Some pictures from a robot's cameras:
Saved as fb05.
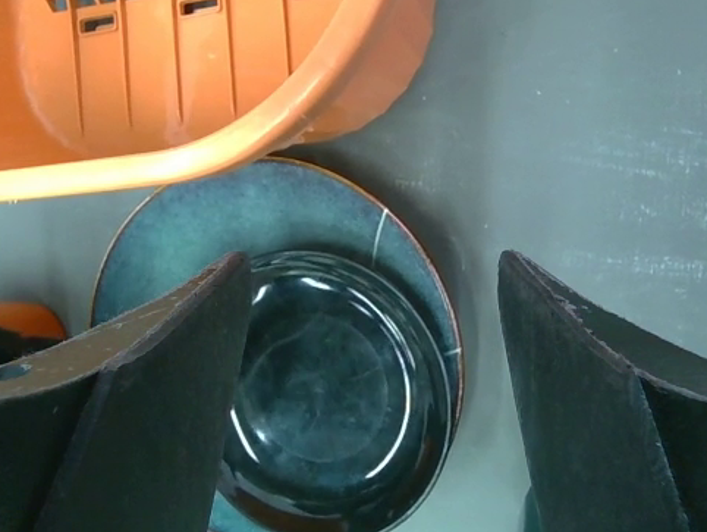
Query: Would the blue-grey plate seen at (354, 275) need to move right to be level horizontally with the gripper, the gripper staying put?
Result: yes
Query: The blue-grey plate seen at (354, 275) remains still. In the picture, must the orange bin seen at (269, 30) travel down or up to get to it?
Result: down
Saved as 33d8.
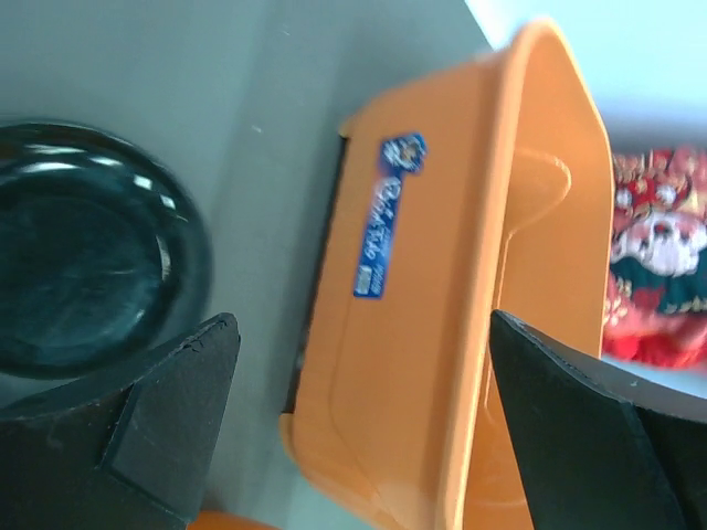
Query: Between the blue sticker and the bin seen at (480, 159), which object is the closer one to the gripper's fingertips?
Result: bin
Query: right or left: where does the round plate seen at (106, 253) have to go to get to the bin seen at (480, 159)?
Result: right
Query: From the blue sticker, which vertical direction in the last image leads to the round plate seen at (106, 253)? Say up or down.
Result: down
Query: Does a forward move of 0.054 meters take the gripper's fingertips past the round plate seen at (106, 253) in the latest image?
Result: no
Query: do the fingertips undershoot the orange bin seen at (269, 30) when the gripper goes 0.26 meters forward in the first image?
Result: no
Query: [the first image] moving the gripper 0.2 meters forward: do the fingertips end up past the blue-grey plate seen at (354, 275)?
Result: yes
